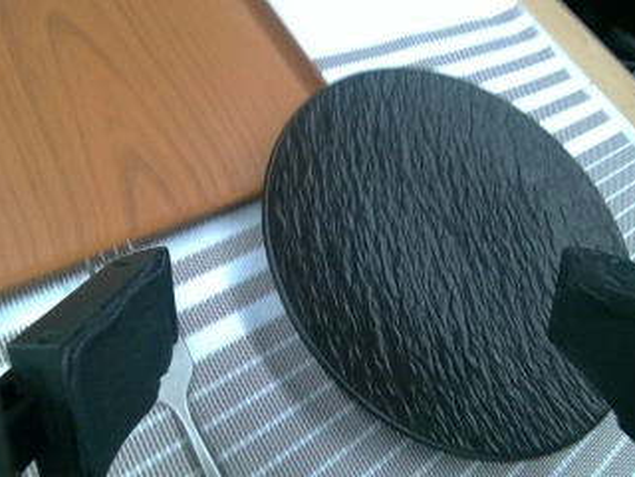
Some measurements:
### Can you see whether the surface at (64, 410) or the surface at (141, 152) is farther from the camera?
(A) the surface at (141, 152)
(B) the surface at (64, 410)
(A) the surface at (141, 152)

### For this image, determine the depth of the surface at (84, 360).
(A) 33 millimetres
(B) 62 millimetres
(B) 62 millimetres

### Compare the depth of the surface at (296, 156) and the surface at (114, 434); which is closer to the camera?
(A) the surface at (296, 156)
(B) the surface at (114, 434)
(B) the surface at (114, 434)

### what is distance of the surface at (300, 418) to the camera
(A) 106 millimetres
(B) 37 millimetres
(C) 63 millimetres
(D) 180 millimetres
(D) 180 millimetres

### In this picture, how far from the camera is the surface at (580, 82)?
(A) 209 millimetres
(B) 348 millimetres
(B) 348 millimetres

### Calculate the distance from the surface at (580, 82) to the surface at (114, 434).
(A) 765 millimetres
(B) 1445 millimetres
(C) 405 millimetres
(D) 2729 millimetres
(C) 405 millimetres

